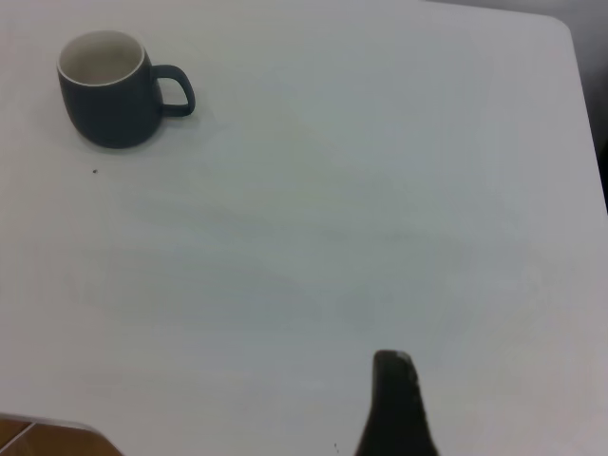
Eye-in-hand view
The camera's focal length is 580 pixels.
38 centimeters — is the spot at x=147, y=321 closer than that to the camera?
Nope

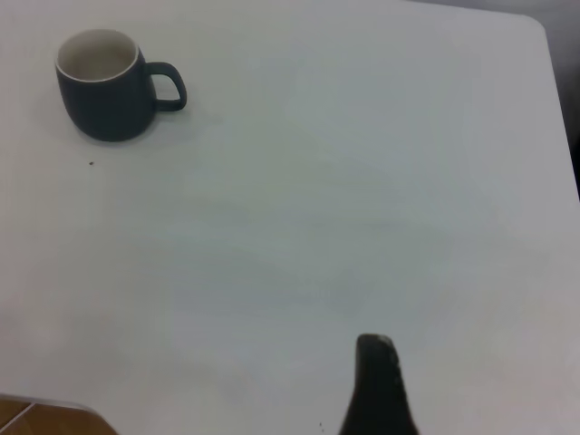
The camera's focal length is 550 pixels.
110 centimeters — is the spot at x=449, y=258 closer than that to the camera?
Yep

